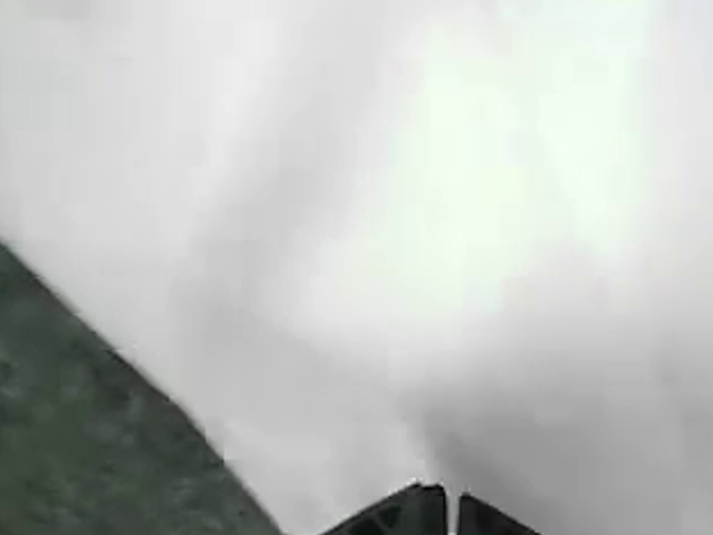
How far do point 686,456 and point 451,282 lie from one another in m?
0.045

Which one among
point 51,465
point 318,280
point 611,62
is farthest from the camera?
point 51,465

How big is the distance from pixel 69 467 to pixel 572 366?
80 millimetres

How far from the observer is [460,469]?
0.501ft

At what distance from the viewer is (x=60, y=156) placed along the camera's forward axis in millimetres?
134

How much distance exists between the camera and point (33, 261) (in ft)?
0.473

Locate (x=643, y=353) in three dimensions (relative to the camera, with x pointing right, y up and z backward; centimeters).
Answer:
(3.8, -1.1, -13.4)

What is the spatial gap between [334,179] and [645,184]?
1.48 inches

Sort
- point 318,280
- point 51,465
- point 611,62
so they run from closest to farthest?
point 611,62 < point 318,280 < point 51,465

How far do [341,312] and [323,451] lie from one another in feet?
0.088

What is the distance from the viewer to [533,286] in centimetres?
13.2

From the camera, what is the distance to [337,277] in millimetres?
137

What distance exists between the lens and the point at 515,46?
11.4 centimetres

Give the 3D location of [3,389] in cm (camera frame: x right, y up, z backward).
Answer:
(-5.0, -1.8, -15.9)

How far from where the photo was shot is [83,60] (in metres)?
0.126

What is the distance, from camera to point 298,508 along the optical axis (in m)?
0.164

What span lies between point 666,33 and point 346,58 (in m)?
0.035

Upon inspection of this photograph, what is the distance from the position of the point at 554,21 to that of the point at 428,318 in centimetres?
4.4

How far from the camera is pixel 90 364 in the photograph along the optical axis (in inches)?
6.04

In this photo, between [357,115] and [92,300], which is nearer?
[357,115]

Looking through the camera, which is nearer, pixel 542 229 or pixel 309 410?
pixel 542 229

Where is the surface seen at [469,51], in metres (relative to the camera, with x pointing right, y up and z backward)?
(0.013, 0.024, -0.116)

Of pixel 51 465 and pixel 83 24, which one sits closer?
pixel 83 24
